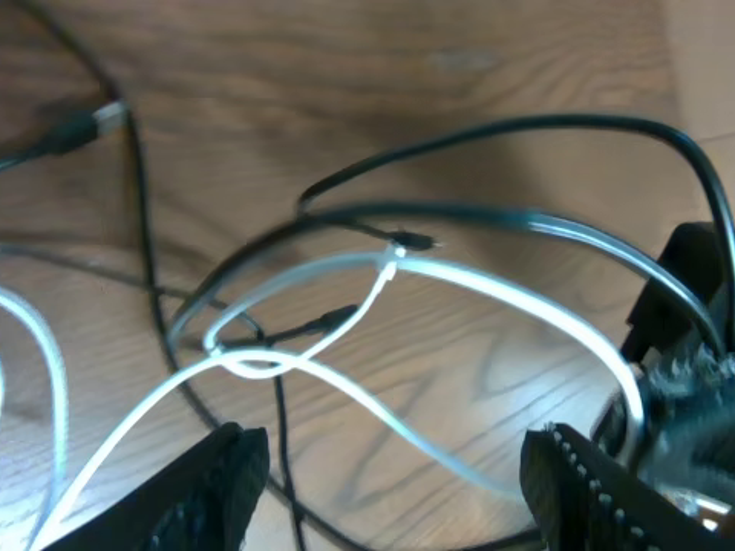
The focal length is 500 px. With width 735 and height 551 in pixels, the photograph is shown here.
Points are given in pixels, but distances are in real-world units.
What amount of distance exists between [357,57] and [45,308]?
0.779 ft

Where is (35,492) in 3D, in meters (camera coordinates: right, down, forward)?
(-0.136, 0.089, 0.212)

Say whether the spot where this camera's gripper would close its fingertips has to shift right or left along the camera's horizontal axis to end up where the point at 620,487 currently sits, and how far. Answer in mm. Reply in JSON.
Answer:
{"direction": "right", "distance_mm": 30}

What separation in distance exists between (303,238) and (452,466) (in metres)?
0.20

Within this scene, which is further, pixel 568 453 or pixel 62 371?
pixel 62 371

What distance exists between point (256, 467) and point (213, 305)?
0.20m

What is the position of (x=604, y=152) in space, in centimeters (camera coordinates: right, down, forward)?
(26.9, -14.0, 54.8)

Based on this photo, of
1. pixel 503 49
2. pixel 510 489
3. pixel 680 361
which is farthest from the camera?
pixel 503 49

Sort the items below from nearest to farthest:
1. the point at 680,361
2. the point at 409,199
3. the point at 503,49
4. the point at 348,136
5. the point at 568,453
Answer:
1. the point at 568,453
2. the point at 680,361
3. the point at 348,136
4. the point at 409,199
5. the point at 503,49

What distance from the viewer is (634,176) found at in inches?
23.51

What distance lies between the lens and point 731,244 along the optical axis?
131mm

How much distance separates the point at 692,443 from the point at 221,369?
21.6 centimetres

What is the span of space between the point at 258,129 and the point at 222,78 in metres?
0.03

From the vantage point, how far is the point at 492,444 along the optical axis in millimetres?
392

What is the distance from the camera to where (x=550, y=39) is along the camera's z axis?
0.49 metres

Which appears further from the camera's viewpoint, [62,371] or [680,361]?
[62,371]

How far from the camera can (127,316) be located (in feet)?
0.78

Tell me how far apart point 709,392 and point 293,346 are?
22.1 centimetres

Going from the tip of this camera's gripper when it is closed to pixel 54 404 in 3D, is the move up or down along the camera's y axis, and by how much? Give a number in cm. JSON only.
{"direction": "down", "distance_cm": 2.1}

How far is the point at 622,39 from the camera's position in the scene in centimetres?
60.4

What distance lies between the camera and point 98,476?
0.739 ft

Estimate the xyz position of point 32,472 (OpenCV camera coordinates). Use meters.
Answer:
(-0.138, 0.081, 0.212)

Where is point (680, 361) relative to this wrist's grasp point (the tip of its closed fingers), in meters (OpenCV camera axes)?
(0.066, -0.014, 0.012)

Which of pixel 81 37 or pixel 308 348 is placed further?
pixel 308 348

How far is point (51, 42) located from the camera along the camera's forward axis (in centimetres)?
22.7

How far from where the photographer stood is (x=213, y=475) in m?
0.07

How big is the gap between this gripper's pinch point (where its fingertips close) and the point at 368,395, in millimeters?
227
